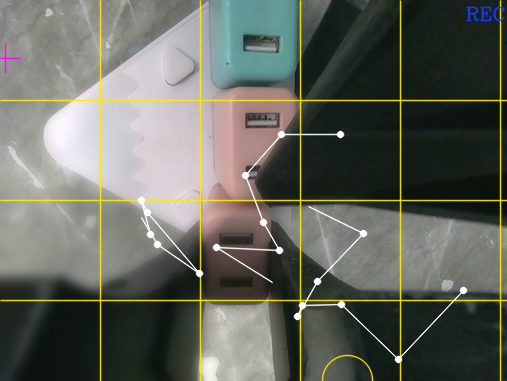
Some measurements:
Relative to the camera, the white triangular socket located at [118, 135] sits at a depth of 142 mm.
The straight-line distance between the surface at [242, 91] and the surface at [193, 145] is 54 mm.
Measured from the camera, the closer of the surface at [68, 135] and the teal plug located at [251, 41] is the teal plug located at [251, 41].
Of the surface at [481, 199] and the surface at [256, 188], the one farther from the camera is the surface at [256, 188].
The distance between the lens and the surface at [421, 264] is 212 mm.
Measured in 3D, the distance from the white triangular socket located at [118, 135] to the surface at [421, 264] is 205 mm.
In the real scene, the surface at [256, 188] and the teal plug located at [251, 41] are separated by 49 mm, point to point.
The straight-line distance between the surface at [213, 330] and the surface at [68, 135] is 148 mm.
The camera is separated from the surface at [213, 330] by 208 mm.
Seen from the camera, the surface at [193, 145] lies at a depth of 150 mm.
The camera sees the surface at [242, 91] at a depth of 103 mm.
